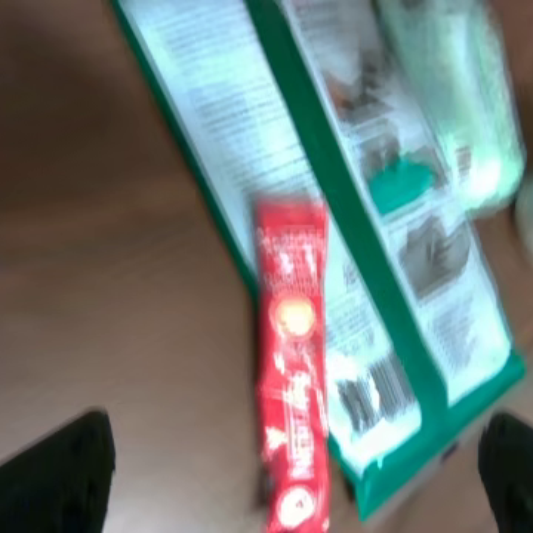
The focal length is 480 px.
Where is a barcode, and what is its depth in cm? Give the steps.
Location: (370, 407)
Edge pixels: (366, 376), (388, 420)
Apparent size = √((388 − 366)² + (420 − 376)²) = 49 px
Actual size ≈ 2.5 cm
Distance = focal length × actual size / apparent size = 480 × 2.5 / 49 = 24.5 cm
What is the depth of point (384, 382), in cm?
23.7
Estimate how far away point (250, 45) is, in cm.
22.0
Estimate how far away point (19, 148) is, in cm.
18.3
